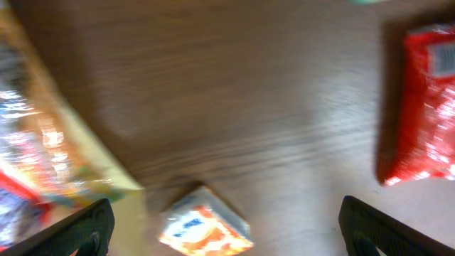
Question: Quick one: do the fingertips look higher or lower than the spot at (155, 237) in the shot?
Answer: Higher.

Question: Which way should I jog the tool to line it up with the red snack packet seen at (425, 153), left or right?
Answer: Right.

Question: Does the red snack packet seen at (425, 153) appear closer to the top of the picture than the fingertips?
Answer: Yes.

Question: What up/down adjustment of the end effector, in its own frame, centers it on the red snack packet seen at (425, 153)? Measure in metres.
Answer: 0.035 m down.

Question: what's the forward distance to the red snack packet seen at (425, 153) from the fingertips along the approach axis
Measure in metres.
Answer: Roughly 0.098 m.

